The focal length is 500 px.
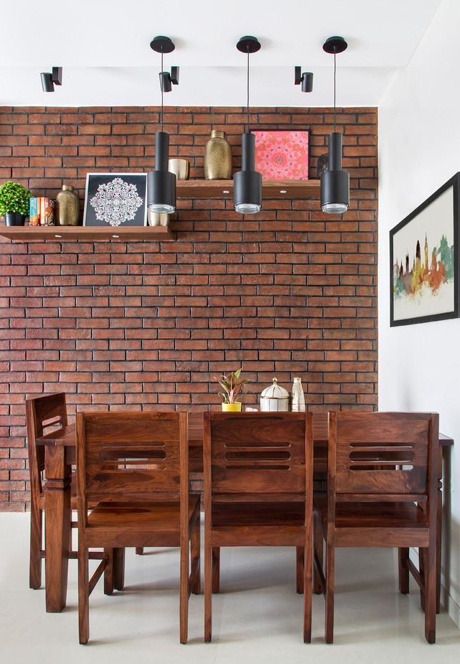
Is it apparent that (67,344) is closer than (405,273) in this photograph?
No

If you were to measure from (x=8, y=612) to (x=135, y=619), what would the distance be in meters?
0.60

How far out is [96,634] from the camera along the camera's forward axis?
6.84ft

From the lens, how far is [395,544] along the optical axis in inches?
78.1

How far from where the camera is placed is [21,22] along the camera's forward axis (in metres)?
2.56

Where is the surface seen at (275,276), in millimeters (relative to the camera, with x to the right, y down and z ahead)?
(321, -397, 3541)

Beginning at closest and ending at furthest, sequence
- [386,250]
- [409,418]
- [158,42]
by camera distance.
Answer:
[409,418], [158,42], [386,250]

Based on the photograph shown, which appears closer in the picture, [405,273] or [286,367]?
[405,273]

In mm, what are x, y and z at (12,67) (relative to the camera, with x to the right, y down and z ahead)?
(-1334, -1625, 3089)

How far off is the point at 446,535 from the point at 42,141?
11.6ft

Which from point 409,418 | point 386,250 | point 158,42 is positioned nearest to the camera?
point 409,418

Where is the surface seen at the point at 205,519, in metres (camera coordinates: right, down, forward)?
(-0.10, 0.74, 1.97)

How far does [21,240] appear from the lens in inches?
141

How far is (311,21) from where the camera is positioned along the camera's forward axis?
8.26ft

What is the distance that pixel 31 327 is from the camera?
3.60m

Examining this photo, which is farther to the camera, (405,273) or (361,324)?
(361,324)

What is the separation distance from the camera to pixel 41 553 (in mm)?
2492

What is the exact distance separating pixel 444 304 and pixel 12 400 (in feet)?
9.62

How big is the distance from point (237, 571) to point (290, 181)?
7.77 feet

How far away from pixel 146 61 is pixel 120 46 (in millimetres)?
186

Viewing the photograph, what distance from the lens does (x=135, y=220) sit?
350 centimetres

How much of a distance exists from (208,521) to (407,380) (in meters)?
1.51

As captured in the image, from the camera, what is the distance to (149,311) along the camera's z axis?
140 inches
